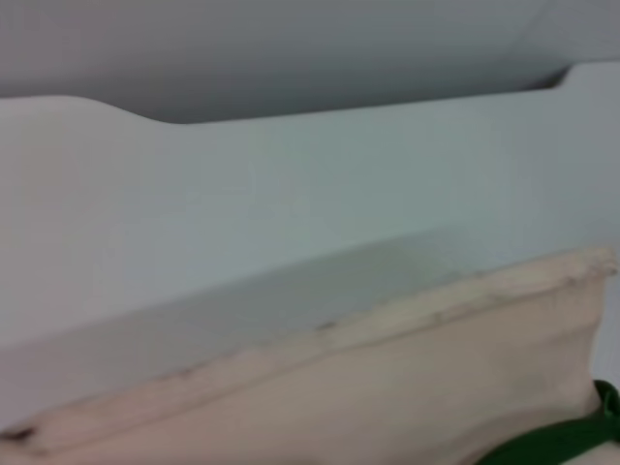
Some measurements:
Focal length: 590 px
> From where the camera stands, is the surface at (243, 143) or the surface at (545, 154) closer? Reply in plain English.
Looking at the surface at (243, 143) and the surface at (545, 154), the camera sits closer to the surface at (243, 143).
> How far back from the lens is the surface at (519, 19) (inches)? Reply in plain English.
The surface at (519, 19) has a depth from the camera of 15.2 inches.
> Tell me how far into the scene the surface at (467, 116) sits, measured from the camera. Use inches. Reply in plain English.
Relative to the camera, the surface at (467, 116) sits at a depth of 15.6 inches.
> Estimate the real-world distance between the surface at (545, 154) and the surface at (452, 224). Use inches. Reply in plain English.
Measured in 3D, the distance from the surface at (545, 154) to the surface at (452, 224) is 4.4 inches.
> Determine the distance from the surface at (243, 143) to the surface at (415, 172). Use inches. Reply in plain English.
The real-world distance between the surface at (243, 143) and the surface at (415, 172) is approximately 4.2 inches.
